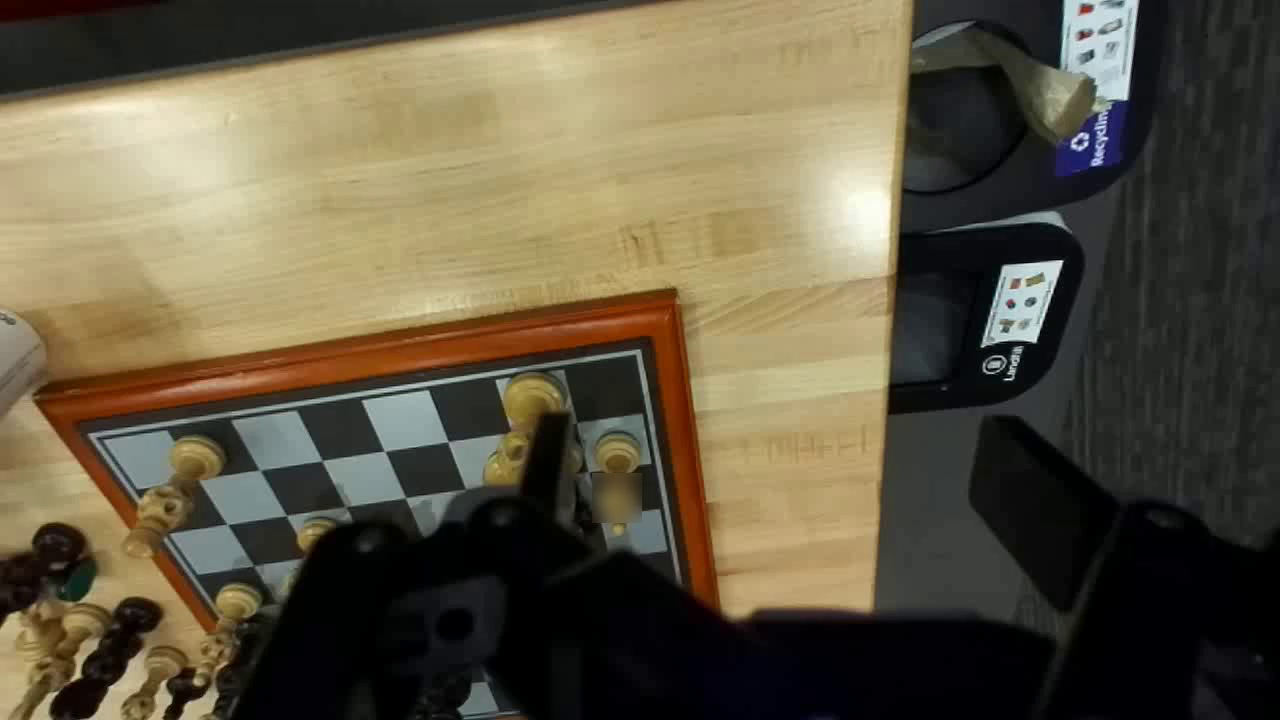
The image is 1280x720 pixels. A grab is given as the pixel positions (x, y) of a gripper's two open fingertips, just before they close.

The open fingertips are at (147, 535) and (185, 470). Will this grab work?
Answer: Yes

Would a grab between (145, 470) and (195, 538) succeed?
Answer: Yes

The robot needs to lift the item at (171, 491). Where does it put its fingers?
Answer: [[114, 481], [218, 527]]

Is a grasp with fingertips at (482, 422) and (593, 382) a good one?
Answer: Yes

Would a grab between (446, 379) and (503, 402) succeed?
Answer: No

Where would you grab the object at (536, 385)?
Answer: [[493, 386], [548, 410]]

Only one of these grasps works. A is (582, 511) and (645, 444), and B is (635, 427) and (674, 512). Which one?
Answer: A

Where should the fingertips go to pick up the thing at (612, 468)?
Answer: [[584, 475], [651, 474]]

